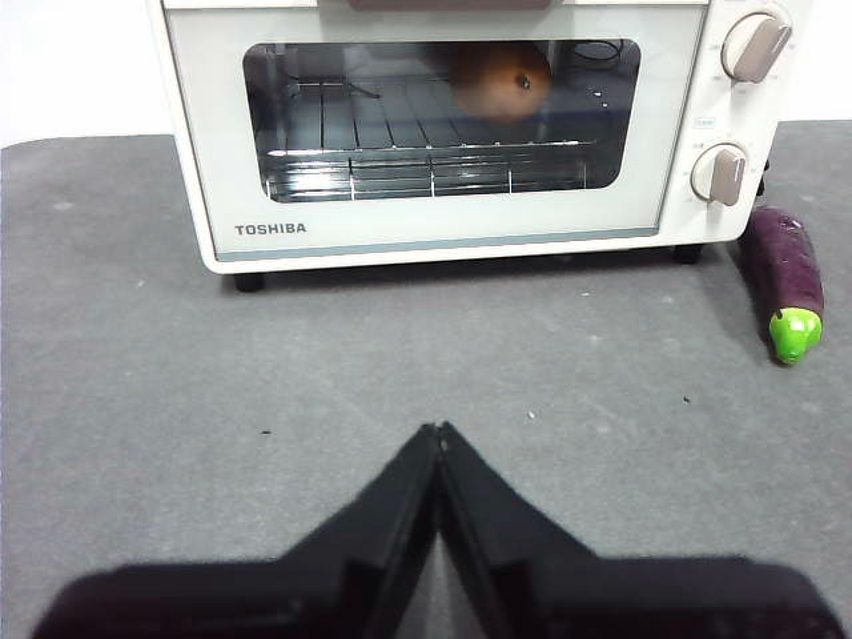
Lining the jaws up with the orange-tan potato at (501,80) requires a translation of 0.036 meters to the right and 0.078 meters up.
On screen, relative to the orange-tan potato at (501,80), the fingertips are lower.
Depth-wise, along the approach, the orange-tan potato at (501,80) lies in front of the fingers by 0.263 meters.
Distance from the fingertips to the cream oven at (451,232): 0.279 meters.
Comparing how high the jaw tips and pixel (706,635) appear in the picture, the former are higher.
